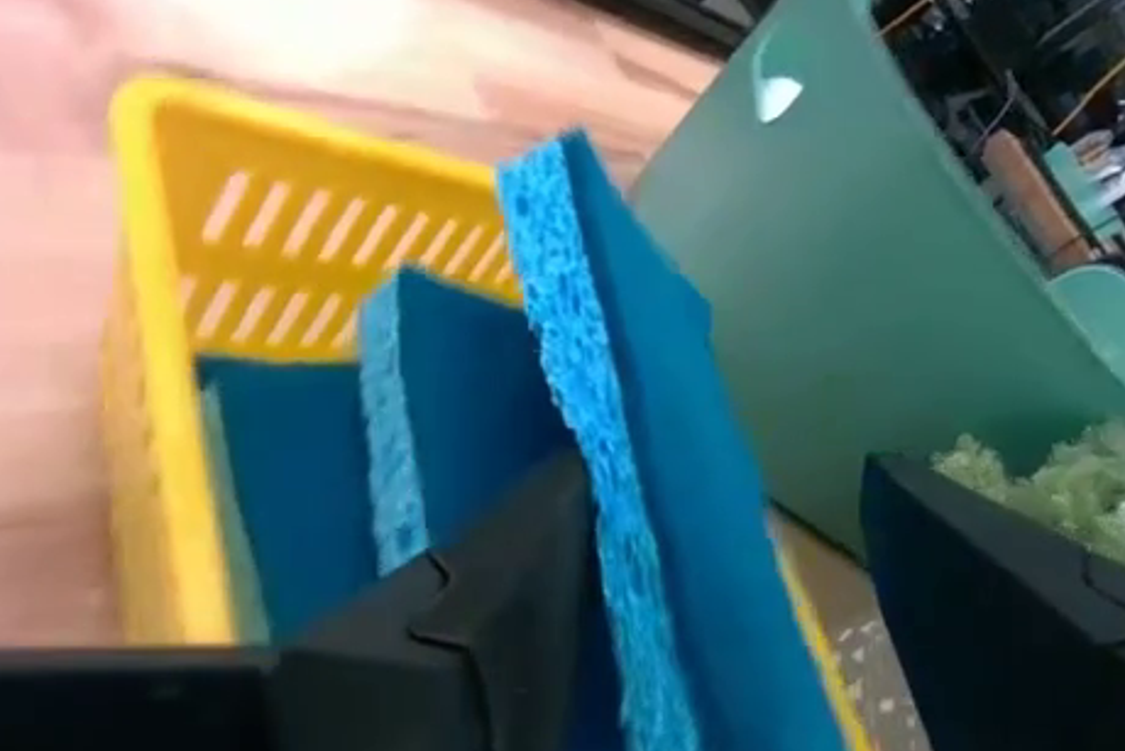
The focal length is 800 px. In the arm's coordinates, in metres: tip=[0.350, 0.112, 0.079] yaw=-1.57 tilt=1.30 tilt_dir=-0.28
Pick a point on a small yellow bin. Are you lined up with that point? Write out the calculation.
Small yellow bin: pixel (174, 321)
Going straight down, the gripper lands at: (392, 695)
Error right in the image: about -0.068 m
Error up in the image: about 0.008 m
Image right, in the arm's axes = (cos(yaw), sin(yaw)) = (cos(-1.57), sin(-1.57)) = (0.001, -1.000)
Image up, in the arm's axes = (-sin(yaw), cos(yaw)) = (1.000, 0.001)
Move = error right * image right + error up * image up = -0.068 * (0.001, -1.000) + 0.008 * (1.000, 0.001) = (0.008, 0.068) m
New position = tip + move = (0.350, 0.112) + (0.008, 0.068) = (0.358, 0.180) m
Distance to move = sqrt(0.008^2 + 0.068^2) = 0.068 m
Lined up (within 0.02 m)? 0.068 >= 0.02, so no
